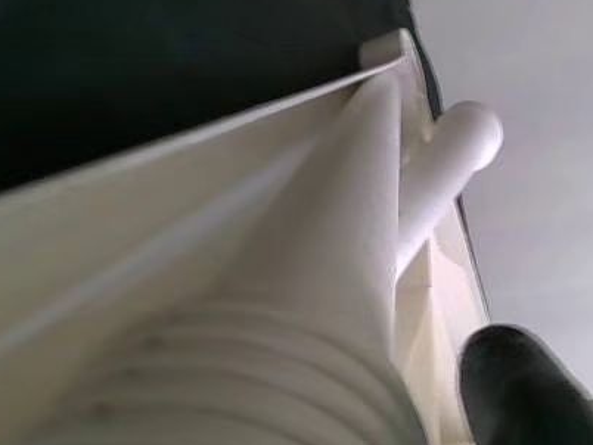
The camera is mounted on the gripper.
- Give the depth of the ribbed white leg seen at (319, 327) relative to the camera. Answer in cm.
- About 4.9 centimetres
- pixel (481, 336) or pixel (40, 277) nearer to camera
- Pixel (40, 277)
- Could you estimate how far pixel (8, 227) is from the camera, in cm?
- About 7.6 centimetres
